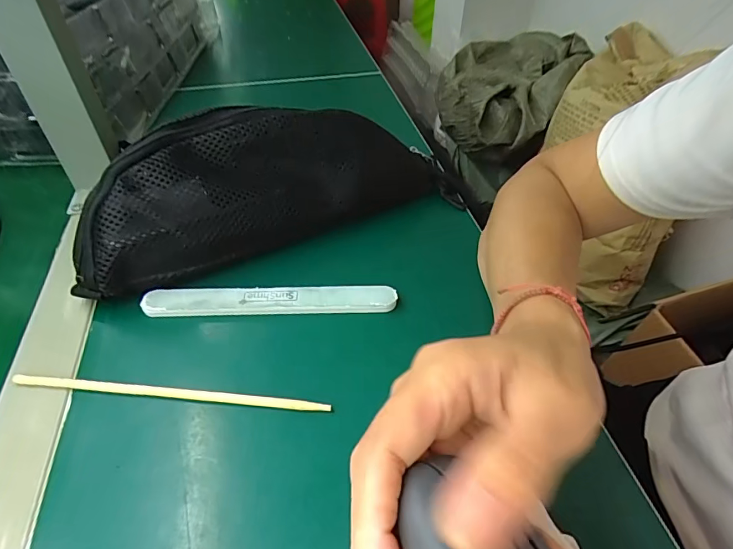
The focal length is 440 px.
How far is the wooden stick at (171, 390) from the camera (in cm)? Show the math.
Opposite edges: (11, 378), (331, 408)
Real span ≈ 19.0 cm
Span in the image = √((331 - 11)² + (408 - 378)²) = 321 px
Depth = focal length × real span / span in the image = 440 × 19.0 / 321 = 26.0 cm
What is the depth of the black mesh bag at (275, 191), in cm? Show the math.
Opposite edges: (71, 292), (433, 165)
Real span ≈ 29.6 cm
Span in the image = √((433 - 71)² + (292 - 165)²) = 384 px
Depth = focal length × real span / span in the image = 440 × 29.6 / 384 = 33.9 cm
